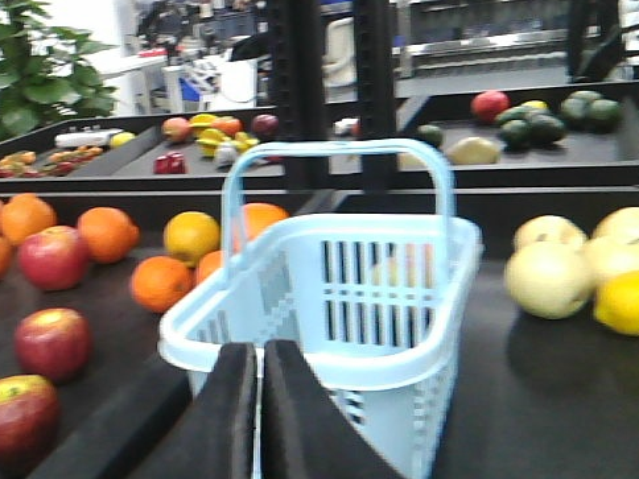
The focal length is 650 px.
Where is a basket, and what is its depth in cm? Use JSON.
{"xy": [376, 287], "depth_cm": 63.5}
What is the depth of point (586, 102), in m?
1.451
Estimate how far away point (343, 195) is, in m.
0.994
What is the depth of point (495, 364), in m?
0.636
